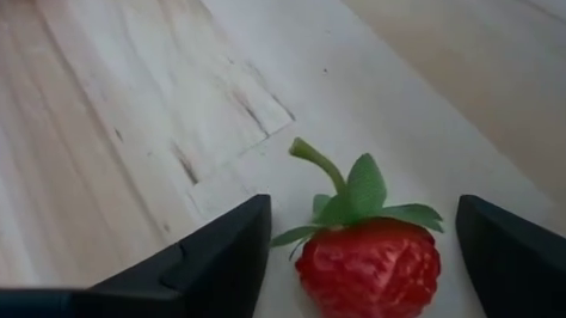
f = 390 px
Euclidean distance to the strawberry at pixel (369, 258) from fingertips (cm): 3.2
